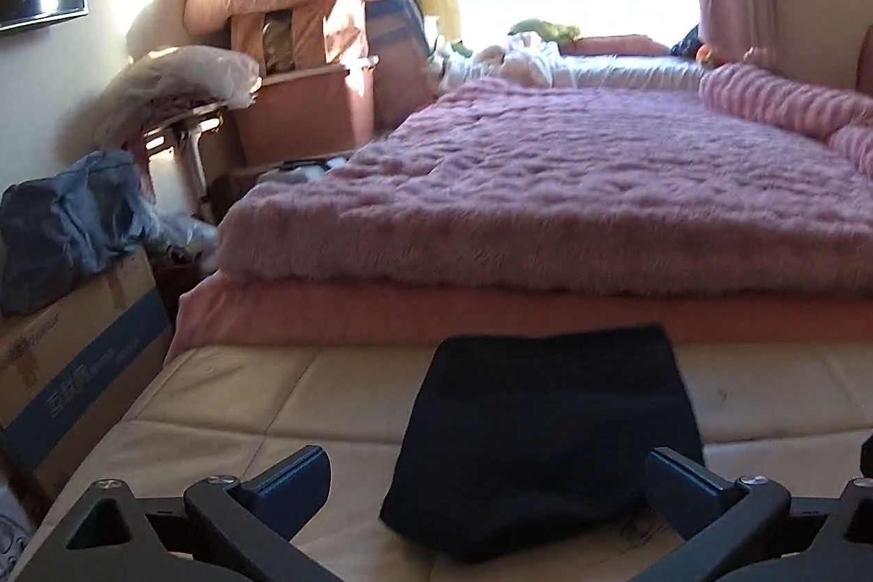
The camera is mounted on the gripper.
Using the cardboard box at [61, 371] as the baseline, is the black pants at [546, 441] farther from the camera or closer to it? Closer
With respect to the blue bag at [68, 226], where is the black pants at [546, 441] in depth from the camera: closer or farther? Closer
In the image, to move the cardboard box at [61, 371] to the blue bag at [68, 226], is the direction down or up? Up
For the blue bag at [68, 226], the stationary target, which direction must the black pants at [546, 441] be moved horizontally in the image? Left
